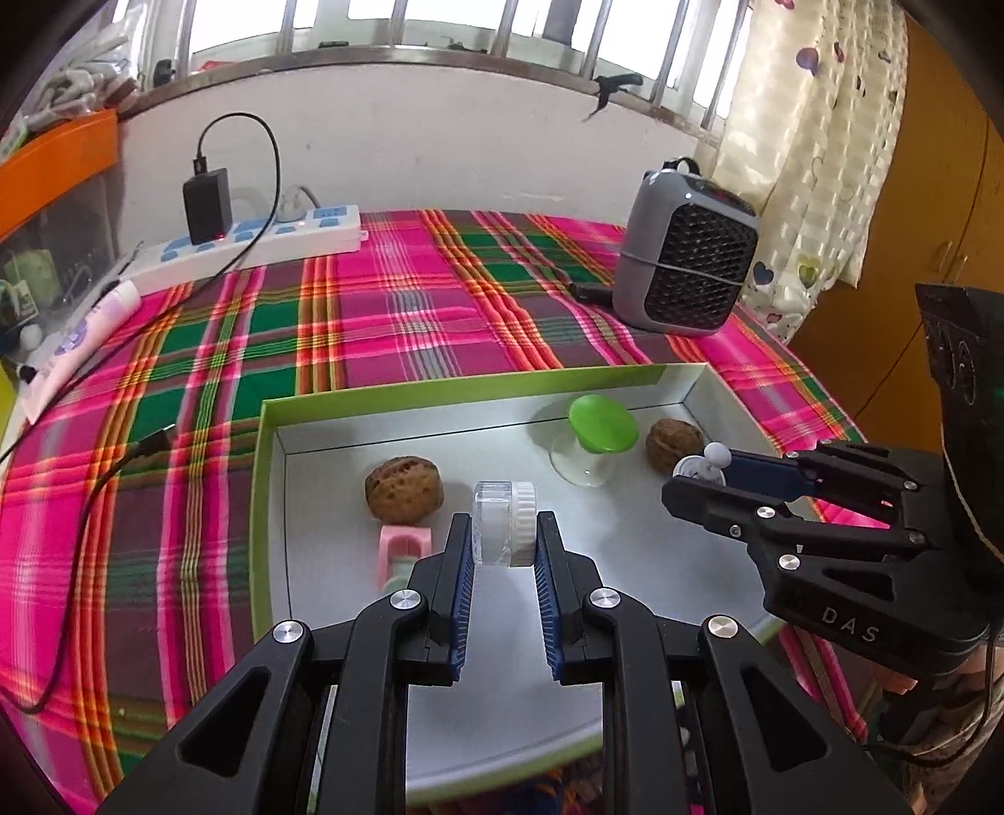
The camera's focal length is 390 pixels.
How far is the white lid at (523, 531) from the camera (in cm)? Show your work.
Actual span ≈ 2.6 cm
Edges: (522, 566), (525, 482)
Span in the image = √((525 − 522)² + (566 − 482)²) = 84 px
Depth = focal length × actual span ÷ span in the image = 390 × 2.6 ÷ 84 = 12.1 cm
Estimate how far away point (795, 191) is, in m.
0.46
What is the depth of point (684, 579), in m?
0.15
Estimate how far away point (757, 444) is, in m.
0.18
